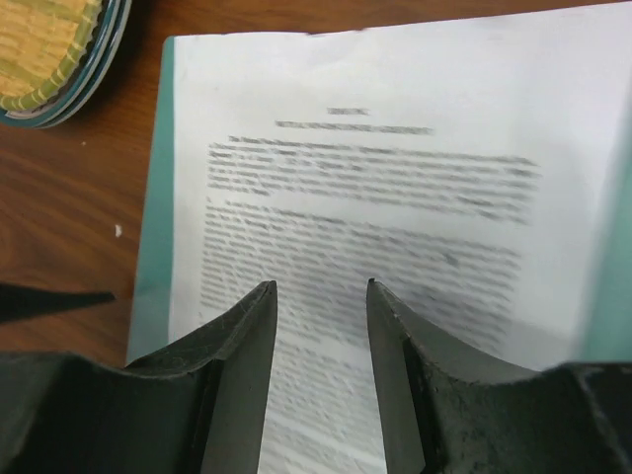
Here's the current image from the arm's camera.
From the camera's viewpoint, the closer of pixel (605,158) and the file at pixel (395,168) is pixel (605,158).
The Euclidean distance from the file at pixel (395,168) to pixel (143,303) measures 18.3 cm.
Ranking pixel (143,303) and pixel (245,56) by depth, the farther comes out as pixel (143,303).
From pixel (86,232) to pixel (245,56) it is 17.0 cm.
Measured from the camera, pixel (167,38) is 21.8 cm away.
